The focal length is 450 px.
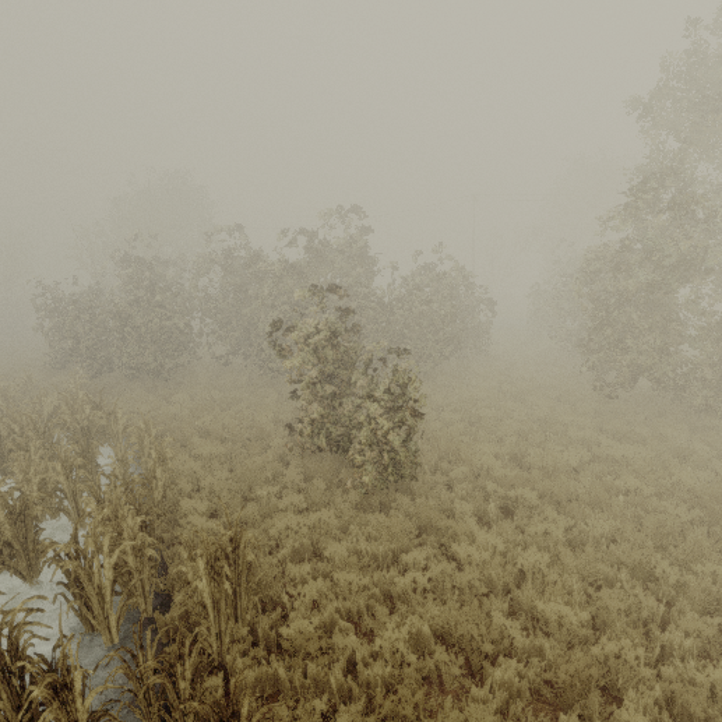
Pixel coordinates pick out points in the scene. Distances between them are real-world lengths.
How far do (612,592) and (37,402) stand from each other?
1577 cm

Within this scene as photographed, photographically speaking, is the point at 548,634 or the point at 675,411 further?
the point at 675,411

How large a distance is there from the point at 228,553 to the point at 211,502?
4262 mm

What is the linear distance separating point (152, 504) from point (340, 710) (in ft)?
16.9

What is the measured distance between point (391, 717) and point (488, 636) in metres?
1.68

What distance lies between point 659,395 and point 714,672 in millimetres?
11391

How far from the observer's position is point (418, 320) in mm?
19139

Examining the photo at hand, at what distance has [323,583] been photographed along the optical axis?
23.0 feet

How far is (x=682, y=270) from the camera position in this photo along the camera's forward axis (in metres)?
12.3

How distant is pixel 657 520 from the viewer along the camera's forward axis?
8018 millimetres

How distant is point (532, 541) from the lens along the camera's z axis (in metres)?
8.14

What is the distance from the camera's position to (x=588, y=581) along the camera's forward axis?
23.9ft

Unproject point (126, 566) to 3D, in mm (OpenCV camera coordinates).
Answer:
(-3295, 2856, 6354)

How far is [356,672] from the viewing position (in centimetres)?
596

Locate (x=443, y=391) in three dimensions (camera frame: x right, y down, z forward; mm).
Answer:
(3152, 1147, 17596)

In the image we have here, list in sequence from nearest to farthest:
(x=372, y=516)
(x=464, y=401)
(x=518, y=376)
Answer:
(x=372, y=516)
(x=464, y=401)
(x=518, y=376)

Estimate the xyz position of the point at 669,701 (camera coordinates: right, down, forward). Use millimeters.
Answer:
(3380, 3726, 5383)

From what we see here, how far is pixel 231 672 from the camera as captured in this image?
229 inches

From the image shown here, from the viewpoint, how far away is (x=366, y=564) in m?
7.28

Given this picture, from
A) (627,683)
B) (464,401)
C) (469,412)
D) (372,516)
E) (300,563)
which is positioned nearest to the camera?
(627,683)

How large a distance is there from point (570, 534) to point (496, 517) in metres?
1.31

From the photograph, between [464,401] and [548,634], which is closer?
[548,634]

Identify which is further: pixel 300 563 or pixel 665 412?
pixel 665 412
